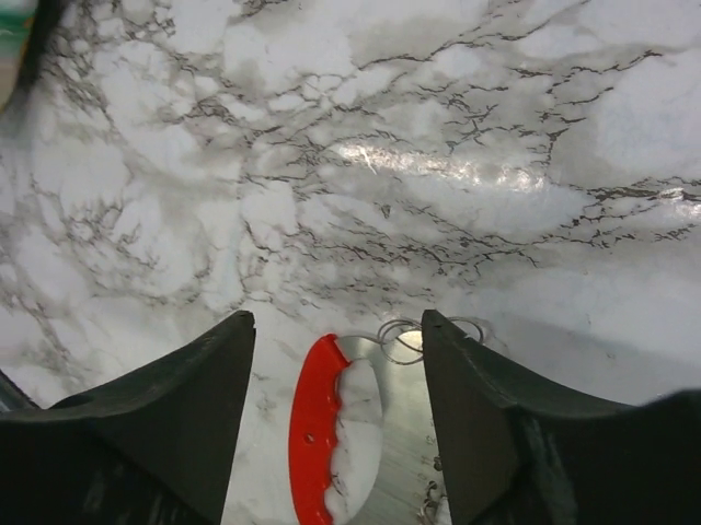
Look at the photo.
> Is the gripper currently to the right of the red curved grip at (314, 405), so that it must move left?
Yep
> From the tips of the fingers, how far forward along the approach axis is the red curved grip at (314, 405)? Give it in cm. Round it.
1 cm ahead.
